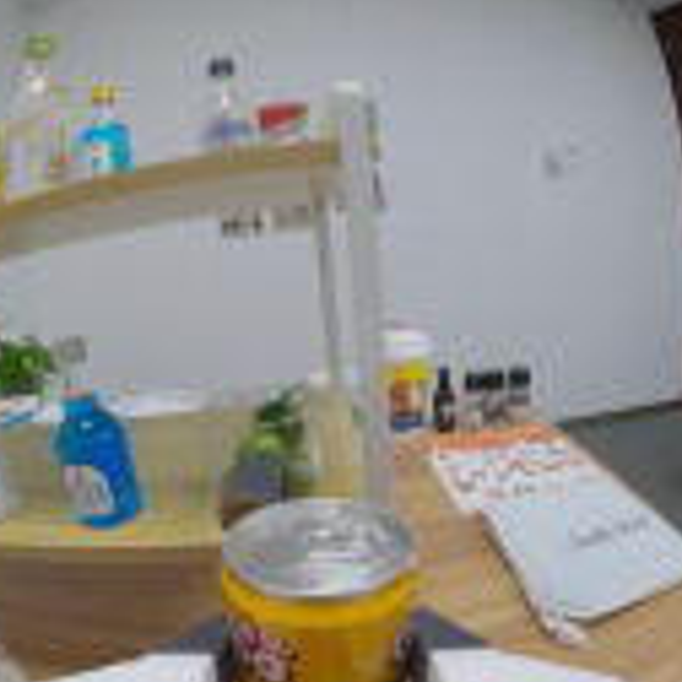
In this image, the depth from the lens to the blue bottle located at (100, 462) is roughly 8.0 inches.
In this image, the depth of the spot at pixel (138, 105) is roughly 69.1 inches.
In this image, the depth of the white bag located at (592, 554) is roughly 13.6 inches.
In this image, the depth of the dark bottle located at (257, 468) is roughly 7.1 inches.
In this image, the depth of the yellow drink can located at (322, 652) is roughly 3.2 inches.
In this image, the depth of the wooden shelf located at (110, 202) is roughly 7.0 inches.
